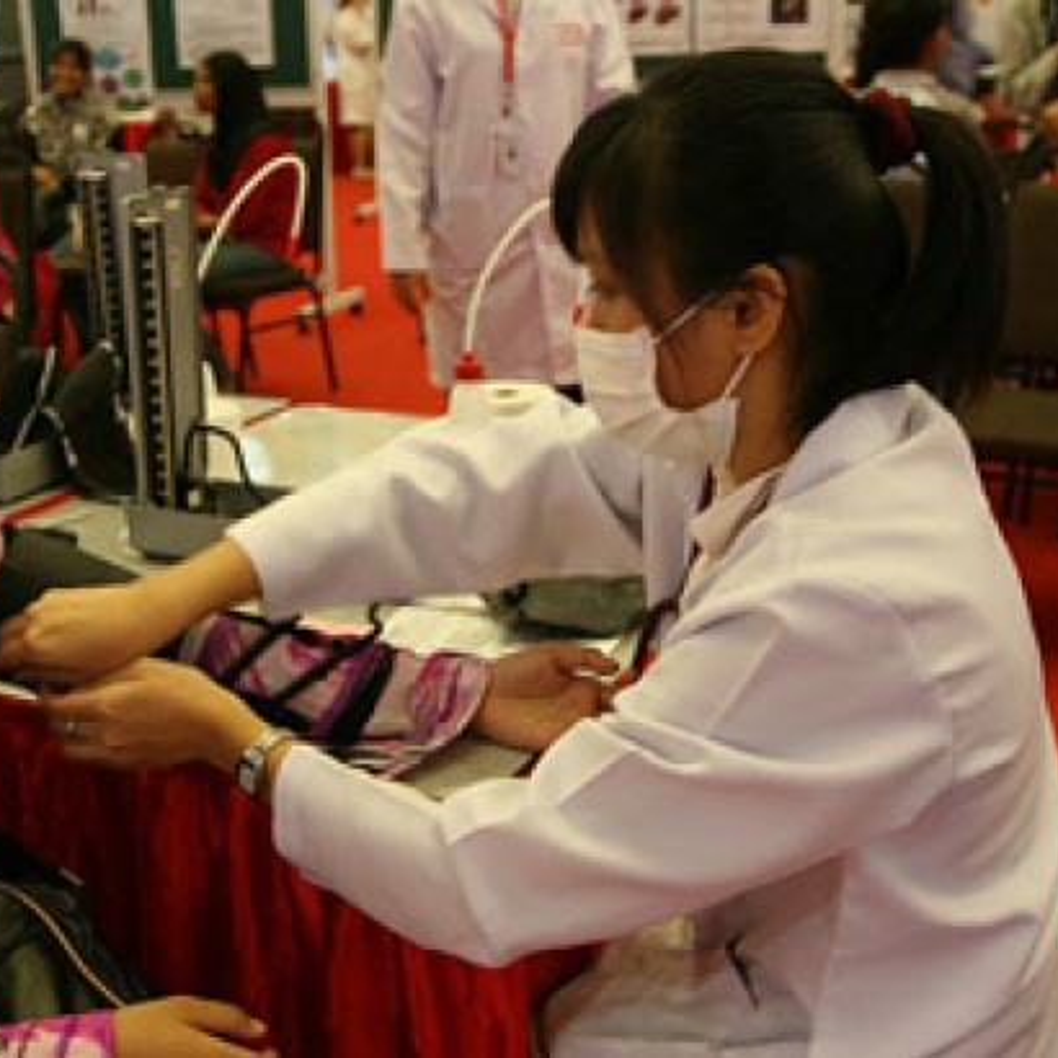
Q: How far is the surface at <904, 452> to the white face mask @ <641, 401>? No need to be exact.
A: 0.2 metres
Q: So how far away from us is the blood pressure cuff @ <37, 576> in this picture? No need to be exact.
A: 1.6 metres
Q: The surface at <950, 716> is how far from the blood pressure cuff @ <37, 576>? No need to be exact.
A: 0.7 metres
Q: What's the depth of the white face mask in this frame? No need to be exact.
A: 1.5 metres
